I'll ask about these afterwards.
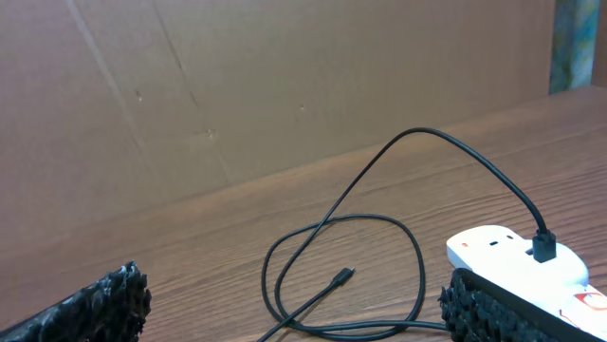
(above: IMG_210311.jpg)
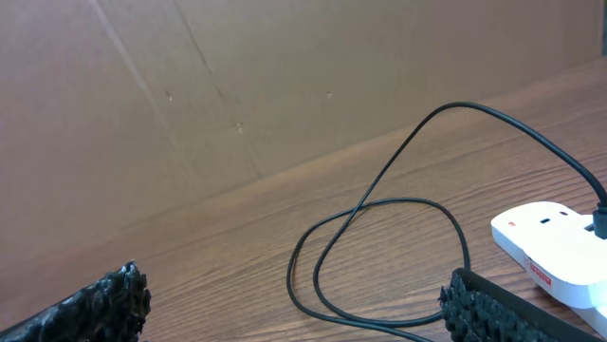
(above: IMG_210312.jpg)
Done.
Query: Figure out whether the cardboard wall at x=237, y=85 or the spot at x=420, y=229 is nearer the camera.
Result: The spot at x=420, y=229 is closest.
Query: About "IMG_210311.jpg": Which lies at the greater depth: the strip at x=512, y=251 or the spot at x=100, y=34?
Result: The spot at x=100, y=34, by depth.
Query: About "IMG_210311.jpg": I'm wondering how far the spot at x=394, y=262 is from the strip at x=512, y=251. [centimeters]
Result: The distance is about 12.2 cm.
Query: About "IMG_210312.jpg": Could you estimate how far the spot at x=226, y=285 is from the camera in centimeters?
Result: Close to 40.2 cm.
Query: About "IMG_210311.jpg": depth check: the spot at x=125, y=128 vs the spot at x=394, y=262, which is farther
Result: The spot at x=125, y=128.
